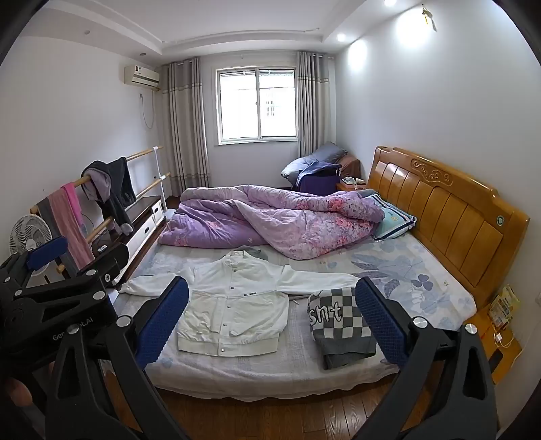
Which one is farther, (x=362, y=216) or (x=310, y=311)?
(x=362, y=216)

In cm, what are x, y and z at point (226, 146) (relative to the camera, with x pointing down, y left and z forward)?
(-124.0, 72.3, 328.6)

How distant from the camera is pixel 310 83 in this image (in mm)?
2760

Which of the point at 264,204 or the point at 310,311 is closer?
the point at 310,311

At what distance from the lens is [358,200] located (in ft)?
4.26

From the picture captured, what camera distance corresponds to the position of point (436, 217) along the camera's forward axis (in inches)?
42.28

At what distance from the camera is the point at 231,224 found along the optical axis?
1.45 metres

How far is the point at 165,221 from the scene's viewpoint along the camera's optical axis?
2.64 metres

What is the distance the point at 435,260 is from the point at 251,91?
335.3cm

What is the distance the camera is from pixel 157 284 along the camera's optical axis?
968mm

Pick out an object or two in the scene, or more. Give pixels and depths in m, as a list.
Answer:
- floral bedsheet (406, 270): 1.009 m
- folded grey checkered knit (338, 325): 0.689 m

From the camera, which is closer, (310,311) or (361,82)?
(310,311)

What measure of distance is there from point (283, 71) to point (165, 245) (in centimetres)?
313.7

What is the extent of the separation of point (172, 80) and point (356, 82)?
9.045 ft

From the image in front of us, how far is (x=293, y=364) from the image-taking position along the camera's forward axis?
0.63 m

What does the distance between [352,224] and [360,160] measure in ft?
5.38

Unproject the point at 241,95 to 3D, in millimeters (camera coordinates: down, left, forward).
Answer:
(-2063, 458, 2979)

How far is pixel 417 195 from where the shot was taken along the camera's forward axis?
127.6 cm
